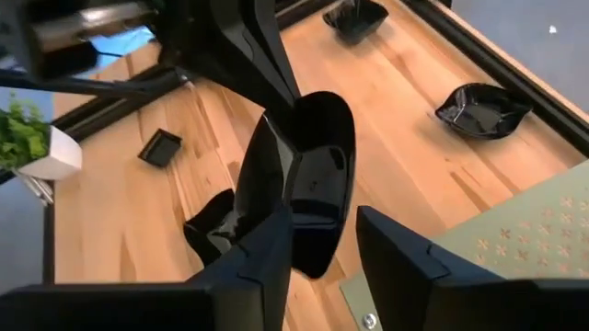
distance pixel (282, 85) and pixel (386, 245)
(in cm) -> Around 11.2 cm.
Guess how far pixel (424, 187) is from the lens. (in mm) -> About 381 mm from the camera.
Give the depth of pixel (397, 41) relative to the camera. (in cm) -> Around 49.8 cm.
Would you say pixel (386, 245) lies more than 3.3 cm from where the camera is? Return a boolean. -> true
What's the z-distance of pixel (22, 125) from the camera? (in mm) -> 445 mm, roughly.
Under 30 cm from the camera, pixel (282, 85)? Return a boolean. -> true
